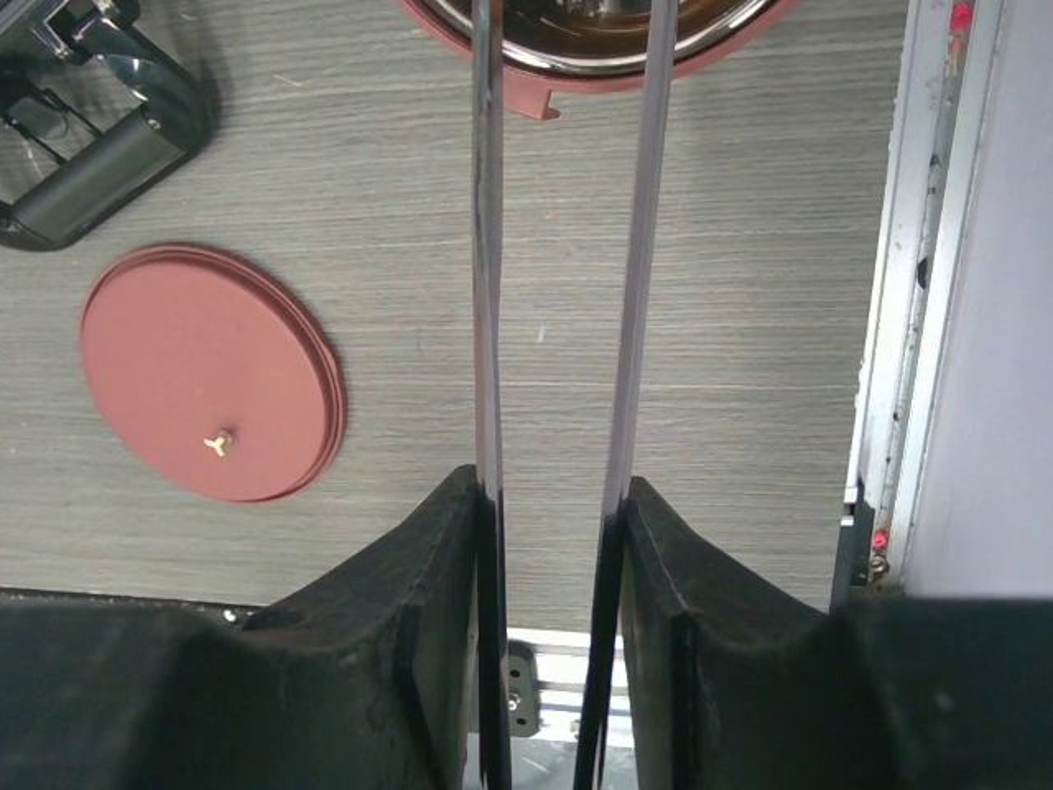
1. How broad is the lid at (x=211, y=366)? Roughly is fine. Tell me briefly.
About 0.14 m.
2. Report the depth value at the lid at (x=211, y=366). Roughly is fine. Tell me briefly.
About 0.35 m.
